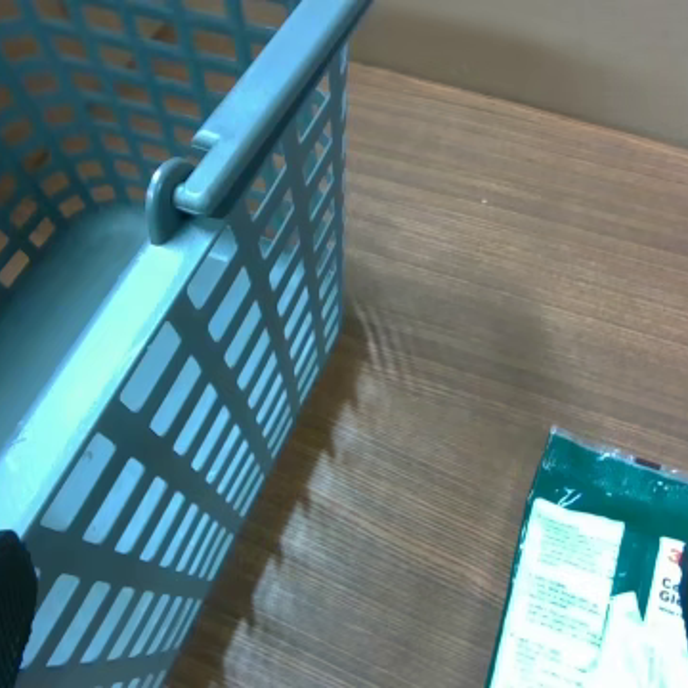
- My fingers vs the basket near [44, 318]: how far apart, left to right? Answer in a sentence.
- Lining my fingers up with the basket near [44, 318] takes a sideways move of 223 mm to the left.
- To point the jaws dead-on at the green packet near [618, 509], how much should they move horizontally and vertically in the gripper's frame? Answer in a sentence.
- The alignment correction needed for the green packet near [618, 509] in the tool frame is 150 mm to the right and 171 mm down.
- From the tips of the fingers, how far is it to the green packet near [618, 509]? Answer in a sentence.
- The green packet near [618, 509] sits 309 mm from the gripper's fingertips.
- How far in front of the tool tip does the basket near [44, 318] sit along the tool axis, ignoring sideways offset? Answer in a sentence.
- The gripper's remaining advance to be level with the basket near [44, 318] is 329 mm.
